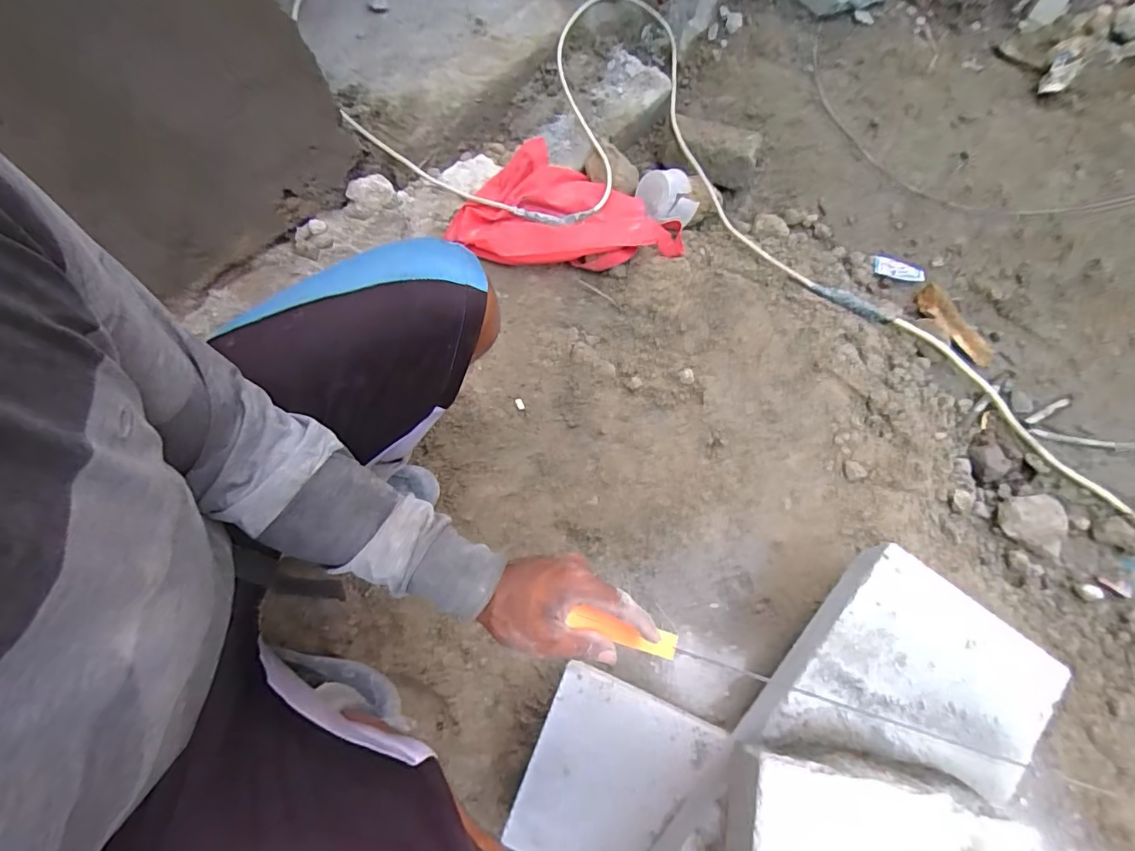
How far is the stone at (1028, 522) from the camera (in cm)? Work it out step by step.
Endpoints: (997, 523), (1069, 523)
True size ≈ 11.1 cm
Apparent size = 1069 − 997 = 72 px
Focal length ≈ 490 px
Distance from the camera = focal length × true size ÷ apparent size = 490 × 11.1 ÷ 72 = 75.5 cm
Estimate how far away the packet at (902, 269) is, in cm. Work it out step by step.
Endpoints: (871, 263), (925, 277)
True size ≈ 10.8 cm
Apparent size = √((925 − 871)² + (277 − 263)²) = 56 px
Distance from the camera = focal length × true size ÷ apparent size = 490 × 10.8 ÷ 56 = 94.5 cm
